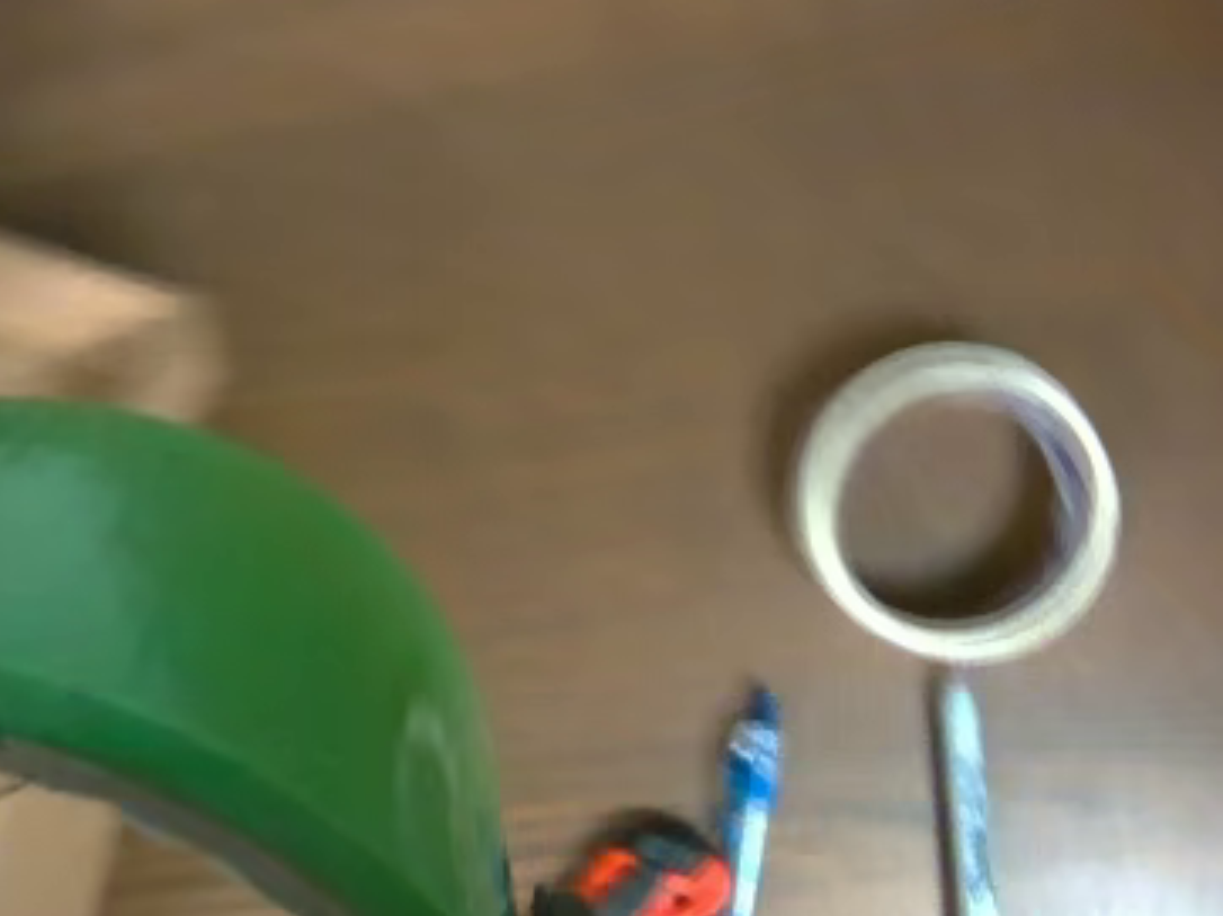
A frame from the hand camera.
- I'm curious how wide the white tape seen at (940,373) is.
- Approximately 3.9 in.
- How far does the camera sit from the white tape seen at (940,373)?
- Looks like 13.2 in.
